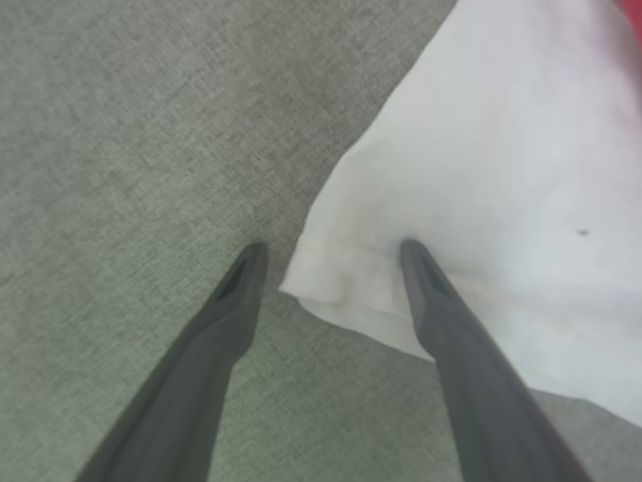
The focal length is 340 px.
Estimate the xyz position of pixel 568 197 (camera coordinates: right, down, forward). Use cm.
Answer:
(8.4, -1.5, 10.6)

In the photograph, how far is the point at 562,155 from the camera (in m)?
0.104

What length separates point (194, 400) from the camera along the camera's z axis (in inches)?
2.59

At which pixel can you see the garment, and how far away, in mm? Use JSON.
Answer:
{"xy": [531, 197], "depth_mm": 107}

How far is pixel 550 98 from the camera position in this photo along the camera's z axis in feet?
0.337

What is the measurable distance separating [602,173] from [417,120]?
0.065m

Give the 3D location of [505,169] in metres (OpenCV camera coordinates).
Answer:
(0.061, -0.024, 0.107)

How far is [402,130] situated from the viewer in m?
0.107

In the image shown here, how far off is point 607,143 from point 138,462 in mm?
149

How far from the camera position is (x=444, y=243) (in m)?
0.112

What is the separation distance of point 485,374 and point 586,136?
0.303ft

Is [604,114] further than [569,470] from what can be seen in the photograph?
Yes

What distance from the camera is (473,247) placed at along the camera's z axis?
0.365 ft

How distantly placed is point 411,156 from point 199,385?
0.087m

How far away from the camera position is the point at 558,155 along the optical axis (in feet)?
0.343

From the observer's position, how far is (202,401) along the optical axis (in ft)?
0.224

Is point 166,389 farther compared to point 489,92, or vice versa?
point 489,92
